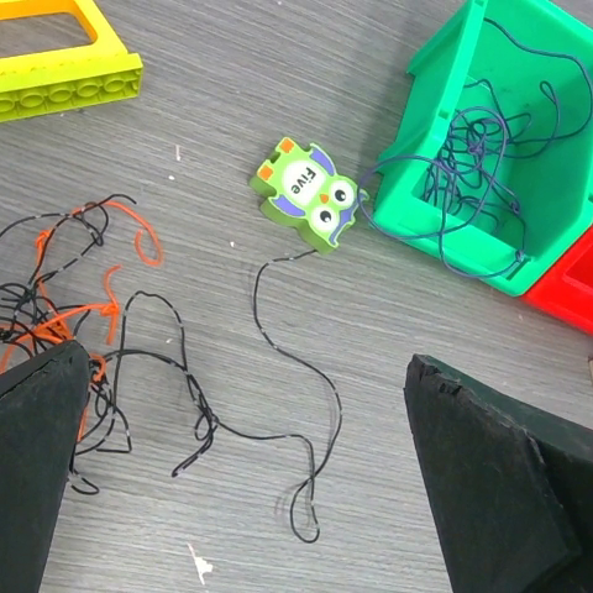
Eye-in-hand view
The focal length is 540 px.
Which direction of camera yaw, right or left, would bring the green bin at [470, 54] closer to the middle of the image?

Right

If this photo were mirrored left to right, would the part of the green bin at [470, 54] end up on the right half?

No

